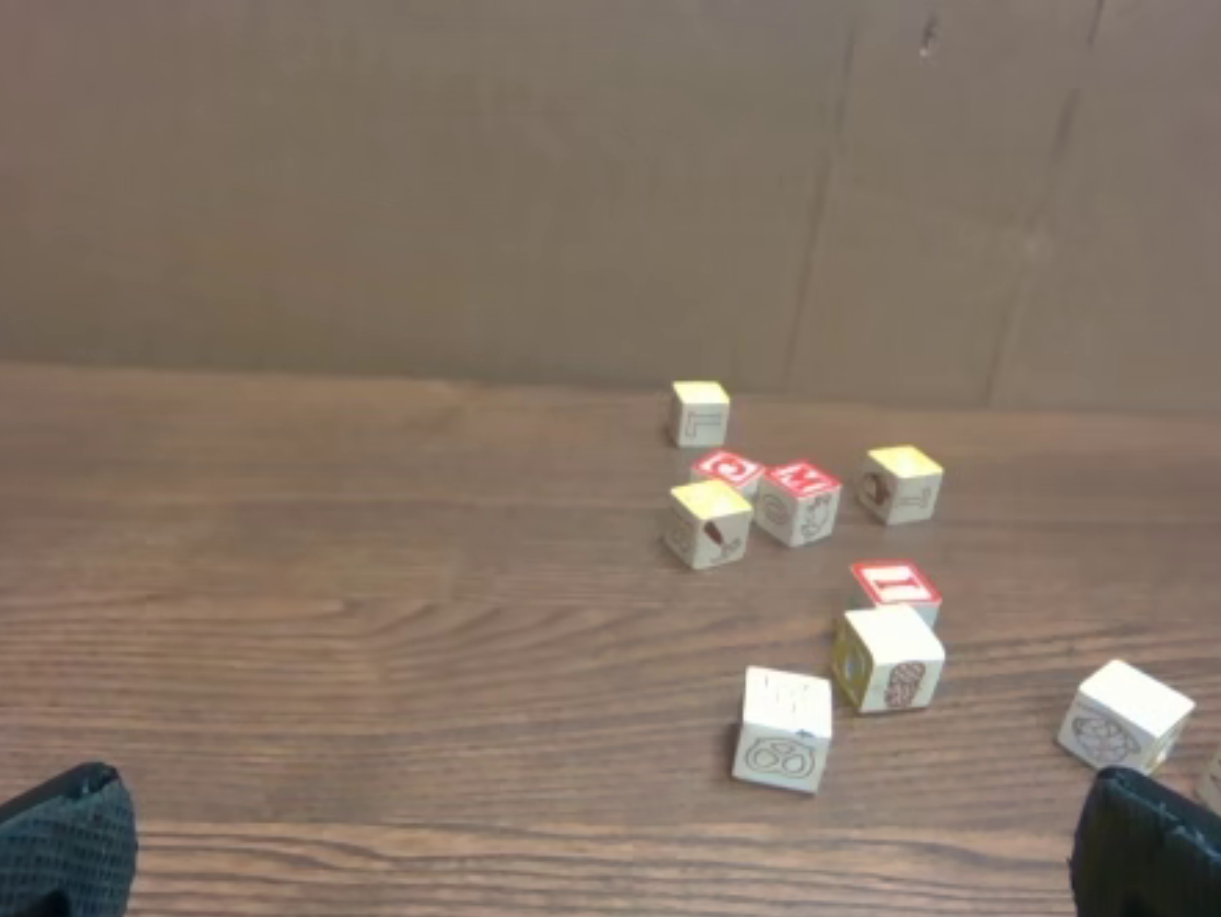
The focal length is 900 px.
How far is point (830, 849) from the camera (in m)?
0.30
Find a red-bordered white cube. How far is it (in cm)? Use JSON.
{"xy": [799, 487], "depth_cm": 44.7}
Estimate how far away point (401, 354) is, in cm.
62.2
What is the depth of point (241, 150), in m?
0.56
